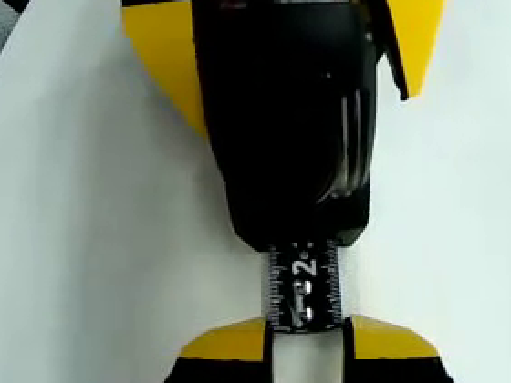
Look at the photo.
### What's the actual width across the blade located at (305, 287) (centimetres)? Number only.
2.3

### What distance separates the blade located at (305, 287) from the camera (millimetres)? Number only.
116

